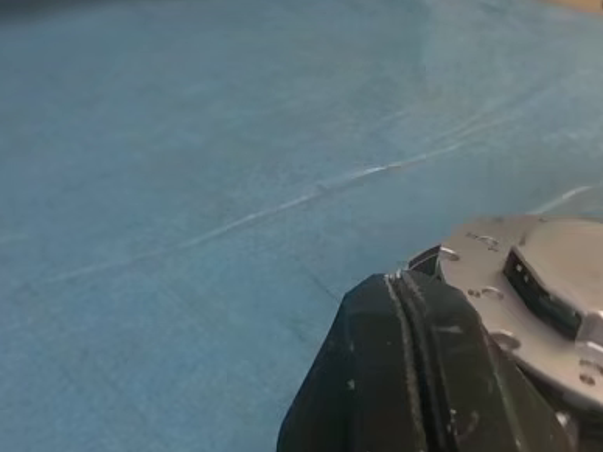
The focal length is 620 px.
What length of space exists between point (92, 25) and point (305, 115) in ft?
0.548

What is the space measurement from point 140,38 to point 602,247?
1.028 feet

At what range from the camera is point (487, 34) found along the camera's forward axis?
1.460 feet

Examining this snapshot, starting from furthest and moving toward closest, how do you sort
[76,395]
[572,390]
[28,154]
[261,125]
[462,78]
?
[462,78], [261,125], [28,154], [76,395], [572,390]

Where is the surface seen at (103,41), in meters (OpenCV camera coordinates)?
(-0.116, -0.109, 0.363)

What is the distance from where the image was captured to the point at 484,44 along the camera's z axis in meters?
0.428

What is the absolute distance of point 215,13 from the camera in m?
0.423

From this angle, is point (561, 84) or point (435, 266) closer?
point (435, 266)

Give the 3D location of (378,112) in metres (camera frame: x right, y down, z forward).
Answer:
(0.041, -0.059, 0.318)

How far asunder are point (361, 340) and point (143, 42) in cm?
33.3

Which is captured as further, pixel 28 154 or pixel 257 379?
pixel 28 154

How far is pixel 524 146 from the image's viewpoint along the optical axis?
0.303 m

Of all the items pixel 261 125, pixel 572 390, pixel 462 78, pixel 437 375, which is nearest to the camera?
pixel 437 375

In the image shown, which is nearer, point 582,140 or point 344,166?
point 344,166

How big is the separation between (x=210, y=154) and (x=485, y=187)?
0.401 feet

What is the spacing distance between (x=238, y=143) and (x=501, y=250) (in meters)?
0.164

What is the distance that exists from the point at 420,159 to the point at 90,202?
0.476ft

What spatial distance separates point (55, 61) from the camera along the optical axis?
0.334 metres

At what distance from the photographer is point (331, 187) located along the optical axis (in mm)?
255

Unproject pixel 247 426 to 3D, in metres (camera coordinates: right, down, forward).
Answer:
(-0.014, 0.053, 0.158)

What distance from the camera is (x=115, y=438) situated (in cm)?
15.2

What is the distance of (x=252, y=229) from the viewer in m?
0.227

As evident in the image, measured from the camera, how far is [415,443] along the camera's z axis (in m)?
0.060
